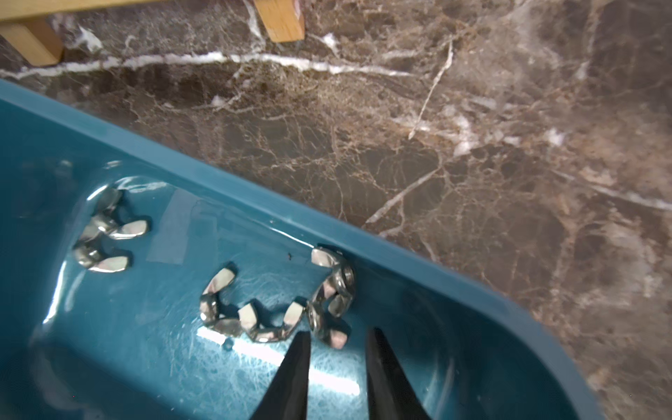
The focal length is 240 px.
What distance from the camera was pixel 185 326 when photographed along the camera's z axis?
13.0 cm

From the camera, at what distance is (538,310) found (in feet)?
0.376

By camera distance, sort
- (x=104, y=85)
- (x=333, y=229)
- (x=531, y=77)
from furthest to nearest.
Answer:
(x=104, y=85)
(x=531, y=77)
(x=333, y=229)

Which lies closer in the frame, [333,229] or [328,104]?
[333,229]

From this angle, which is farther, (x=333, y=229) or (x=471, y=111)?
(x=471, y=111)

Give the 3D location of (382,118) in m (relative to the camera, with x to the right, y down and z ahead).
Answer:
(0.026, -0.046, 0.126)

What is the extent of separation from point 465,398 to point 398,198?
0.288ft

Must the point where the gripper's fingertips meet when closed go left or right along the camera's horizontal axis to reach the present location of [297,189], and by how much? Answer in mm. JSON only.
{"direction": "left", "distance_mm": 20}

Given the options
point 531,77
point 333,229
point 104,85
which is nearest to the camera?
point 333,229

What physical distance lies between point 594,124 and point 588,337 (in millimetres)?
96

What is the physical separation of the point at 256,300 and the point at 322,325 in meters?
0.038

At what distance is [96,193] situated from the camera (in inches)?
5.34

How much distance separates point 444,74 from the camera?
0.405 feet

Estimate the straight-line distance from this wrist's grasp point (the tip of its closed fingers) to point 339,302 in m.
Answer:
0.023

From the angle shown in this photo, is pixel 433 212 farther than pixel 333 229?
Yes

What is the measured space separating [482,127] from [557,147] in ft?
0.120

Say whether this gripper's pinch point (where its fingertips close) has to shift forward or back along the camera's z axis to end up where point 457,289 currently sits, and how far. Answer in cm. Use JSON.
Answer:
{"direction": "back", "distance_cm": 3.9}

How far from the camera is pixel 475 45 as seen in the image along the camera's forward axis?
12.2 cm

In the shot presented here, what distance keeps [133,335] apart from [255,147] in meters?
0.121

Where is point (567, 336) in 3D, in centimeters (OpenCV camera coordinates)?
(11.3, 5.7, 11.3)

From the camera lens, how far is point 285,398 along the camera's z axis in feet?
0.208

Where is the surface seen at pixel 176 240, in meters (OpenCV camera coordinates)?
(-0.088, 0.016, 0.133)

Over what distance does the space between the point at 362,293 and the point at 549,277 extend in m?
0.092

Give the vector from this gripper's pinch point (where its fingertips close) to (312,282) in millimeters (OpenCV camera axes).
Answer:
(-11, -16, 28)

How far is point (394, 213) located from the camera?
12.4 cm

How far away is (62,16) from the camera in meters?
0.150

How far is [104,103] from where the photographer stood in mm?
145
